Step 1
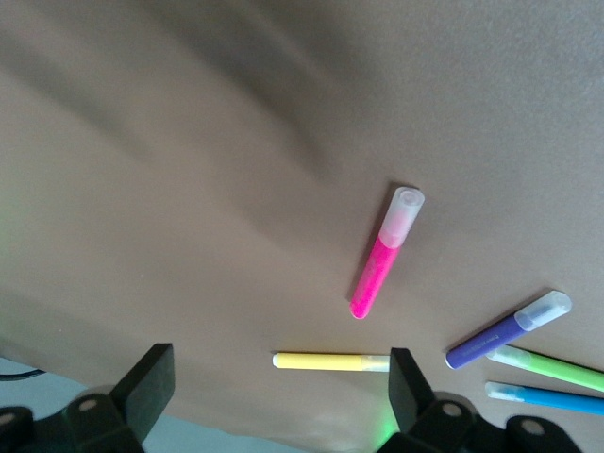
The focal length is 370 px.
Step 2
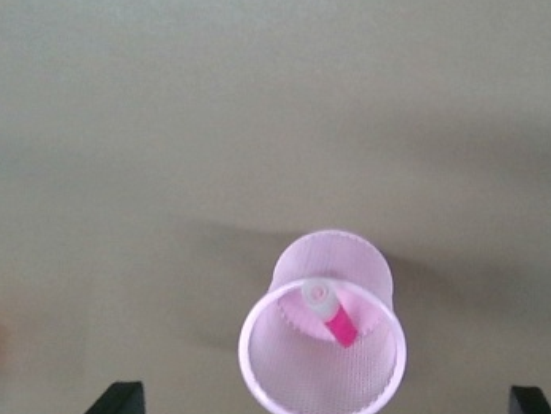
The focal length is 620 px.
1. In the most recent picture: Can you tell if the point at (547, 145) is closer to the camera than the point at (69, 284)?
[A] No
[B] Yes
B
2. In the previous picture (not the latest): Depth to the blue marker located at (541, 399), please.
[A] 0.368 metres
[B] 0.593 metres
A
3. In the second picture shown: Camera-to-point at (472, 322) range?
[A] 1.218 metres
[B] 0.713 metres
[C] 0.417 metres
C
